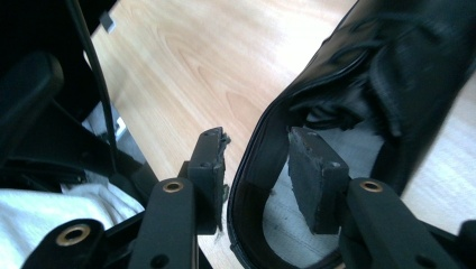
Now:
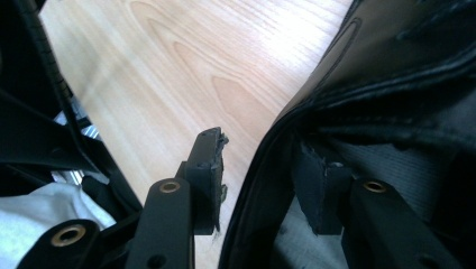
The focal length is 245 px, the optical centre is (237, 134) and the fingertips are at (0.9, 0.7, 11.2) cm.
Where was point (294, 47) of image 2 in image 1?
[287, 73]
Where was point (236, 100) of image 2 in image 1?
[243, 109]
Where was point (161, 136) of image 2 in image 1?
[184, 136]
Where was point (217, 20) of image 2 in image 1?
[232, 53]
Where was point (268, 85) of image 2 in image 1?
[267, 99]
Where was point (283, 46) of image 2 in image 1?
[279, 72]
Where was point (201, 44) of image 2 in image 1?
[219, 69]
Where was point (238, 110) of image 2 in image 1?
[245, 117]
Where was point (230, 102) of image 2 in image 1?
[239, 111]
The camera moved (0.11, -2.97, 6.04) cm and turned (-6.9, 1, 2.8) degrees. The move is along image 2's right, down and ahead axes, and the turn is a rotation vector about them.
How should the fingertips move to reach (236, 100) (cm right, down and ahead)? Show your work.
Same point in image 1: (243, 109)
Lens distortion: small
Without the rotation = (243, 109) rotated by (6.9, -1, -2.8) degrees = (237, 79)
Parallax in y = 79 - 100 = -21 px
Pixels from centre = 79 - 134 = -55 px
Depth = (focal length * move down - pixels from centre * move ahead) / parallax = (245 * (-2.97) - (-55) * 6.04) / (-21) = (-727.65 - (-332.2)) / (-21) = -395.45 / (-21) = 18.8 cm
Right of the camera = (x - centre x) * depth / focal length = (236 - 237) * 18.8 / 245 = -0.1 cm
Down from the camera = (y - centre y) * depth / focal length = (100 - 134) * 18.8 / 245 = -2.6 cm
From the fingertips = (right, down, depth) - fingertips = (-0.1, -2.6, 18.8) - (0.9, 0.7, 11.2) = (-1.0, -3.3, 7.6) cm
Between the fingers? no
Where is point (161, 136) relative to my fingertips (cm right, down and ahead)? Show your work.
Same point in image 1: (184, 136)
Lens distortion: small
Without the rotation = (184, 136) rotated by (6.9, -1, -2.8) degrees = (179, 109)
Parallax in y = 109 - 136 = -27 px
Pixels from centre = 109 - 134 = -25 px
Depth = (focal length * move down - pixels from centre * move ahead) / parallax = (245 * (-2.97) - (-25) * 6.04) / (-27) = (-727.65 - (-151)) / (-27) = -576.65 / (-27) = 21.4 cm
Right of the camera = (x - centre x) * depth / focal length = (161 - 237) * 21.4 / 245 = -6.6 cm
Down from the camera = (y - centre y) * depth / focal length = (136 - 134) * 21.4 / 245 = 0.2 cm
From the fingertips = (right, down, depth) - fingertips = (-6.6, 0.2, 21.4) - (0.9, 0.7, 11.2) = (-7.5, -0.5, 10.2) cm
Between the fingers? no
